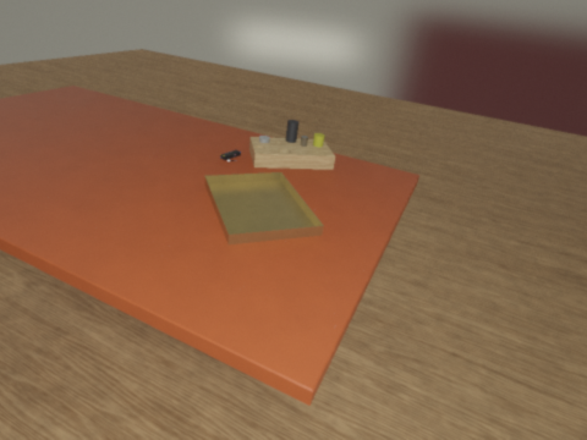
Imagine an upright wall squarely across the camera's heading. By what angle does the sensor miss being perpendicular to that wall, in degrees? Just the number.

60

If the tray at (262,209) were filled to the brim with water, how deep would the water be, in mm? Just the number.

20

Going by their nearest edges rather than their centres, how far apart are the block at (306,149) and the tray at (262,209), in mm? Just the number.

75

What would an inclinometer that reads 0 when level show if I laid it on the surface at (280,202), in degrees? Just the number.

0

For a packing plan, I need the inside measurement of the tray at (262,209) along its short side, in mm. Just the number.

180

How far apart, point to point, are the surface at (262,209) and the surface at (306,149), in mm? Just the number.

304

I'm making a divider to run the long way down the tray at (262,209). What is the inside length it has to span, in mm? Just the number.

244

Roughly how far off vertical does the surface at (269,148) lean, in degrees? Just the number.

88

